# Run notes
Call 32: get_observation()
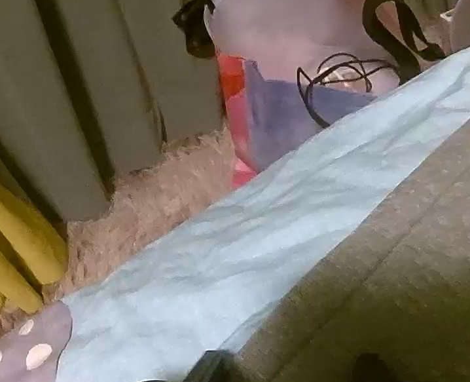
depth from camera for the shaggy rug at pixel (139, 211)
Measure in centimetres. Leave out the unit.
88.3
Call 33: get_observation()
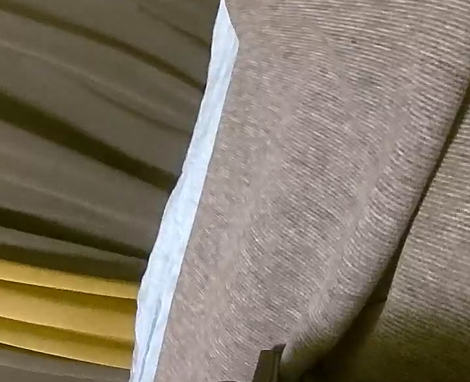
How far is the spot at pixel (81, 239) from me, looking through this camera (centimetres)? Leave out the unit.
102.7
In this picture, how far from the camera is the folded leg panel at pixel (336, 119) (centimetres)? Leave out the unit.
14.0
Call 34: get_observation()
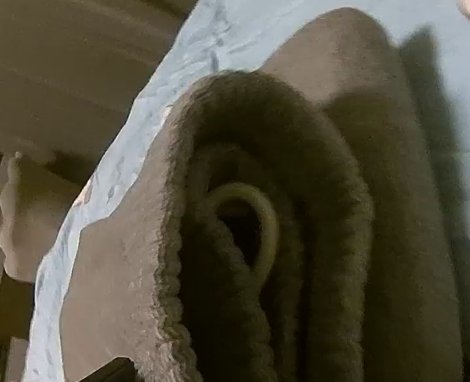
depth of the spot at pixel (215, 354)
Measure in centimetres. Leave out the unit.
11.0
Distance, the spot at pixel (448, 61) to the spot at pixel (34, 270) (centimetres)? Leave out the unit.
182.9
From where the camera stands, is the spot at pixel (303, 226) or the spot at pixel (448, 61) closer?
spot at pixel (303, 226)
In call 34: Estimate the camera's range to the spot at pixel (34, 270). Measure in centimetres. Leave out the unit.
175.0
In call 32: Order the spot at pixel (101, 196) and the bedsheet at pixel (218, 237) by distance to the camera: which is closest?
bedsheet at pixel (218, 237)
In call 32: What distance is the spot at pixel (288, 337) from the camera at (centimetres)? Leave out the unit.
14.7
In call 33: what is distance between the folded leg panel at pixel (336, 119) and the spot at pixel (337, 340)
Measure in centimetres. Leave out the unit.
6.4
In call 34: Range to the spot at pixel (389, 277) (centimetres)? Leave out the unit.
12.6
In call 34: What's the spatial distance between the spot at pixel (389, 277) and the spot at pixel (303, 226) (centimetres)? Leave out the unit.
2.8
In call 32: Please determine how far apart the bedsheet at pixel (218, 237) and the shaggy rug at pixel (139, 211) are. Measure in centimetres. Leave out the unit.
69.8
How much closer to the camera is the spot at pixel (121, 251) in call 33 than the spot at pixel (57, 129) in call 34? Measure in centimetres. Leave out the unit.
76.7
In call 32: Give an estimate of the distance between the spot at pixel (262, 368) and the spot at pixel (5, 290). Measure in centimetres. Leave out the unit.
77.0
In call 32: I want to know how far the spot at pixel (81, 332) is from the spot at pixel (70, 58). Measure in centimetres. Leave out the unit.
59.9
